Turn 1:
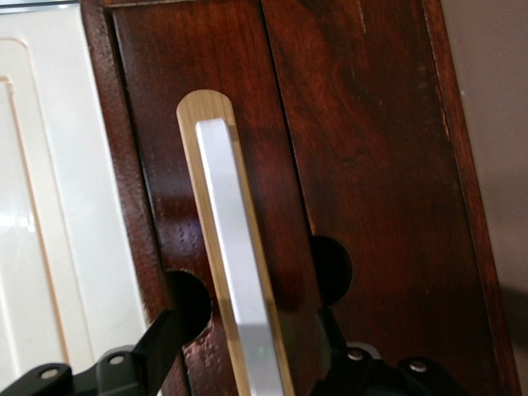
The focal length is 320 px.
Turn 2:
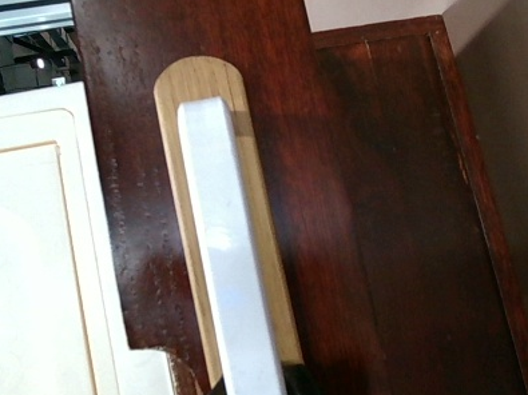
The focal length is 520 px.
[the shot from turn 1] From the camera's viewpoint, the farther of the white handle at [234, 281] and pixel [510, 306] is pixel [510, 306].
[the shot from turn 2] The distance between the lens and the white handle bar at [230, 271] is 5.5 inches.
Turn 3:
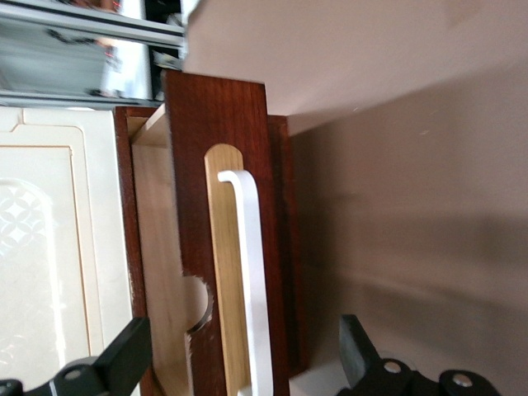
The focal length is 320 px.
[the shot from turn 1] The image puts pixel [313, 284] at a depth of 6.9 inches.
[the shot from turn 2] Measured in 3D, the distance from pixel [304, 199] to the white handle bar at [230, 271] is 1.7 inches.
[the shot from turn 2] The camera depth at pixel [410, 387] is 11.3 inches.
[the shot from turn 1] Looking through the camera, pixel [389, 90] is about 7.2 inches away.
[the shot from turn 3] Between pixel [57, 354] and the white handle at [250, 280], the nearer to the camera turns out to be the white handle at [250, 280].
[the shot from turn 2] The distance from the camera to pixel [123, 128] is 6.7 inches.
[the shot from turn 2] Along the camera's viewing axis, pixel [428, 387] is 11.3 inches out.
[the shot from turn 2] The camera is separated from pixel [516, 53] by 9.9 inches.
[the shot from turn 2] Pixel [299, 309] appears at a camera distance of 6.5 inches.
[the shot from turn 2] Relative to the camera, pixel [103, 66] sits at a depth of 6.8 inches.
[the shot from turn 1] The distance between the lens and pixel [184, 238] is 6.6 inches.
